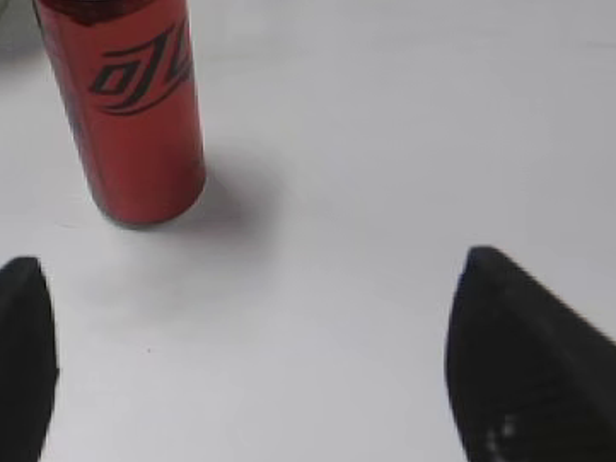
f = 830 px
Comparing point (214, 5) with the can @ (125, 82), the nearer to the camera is the can @ (125, 82).
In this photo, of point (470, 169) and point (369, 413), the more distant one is point (470, 169).
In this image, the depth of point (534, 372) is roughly 10 cm.
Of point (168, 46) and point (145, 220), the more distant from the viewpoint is point (145, 220).
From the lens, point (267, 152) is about 41 cm away.
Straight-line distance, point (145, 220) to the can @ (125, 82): 9 cm.
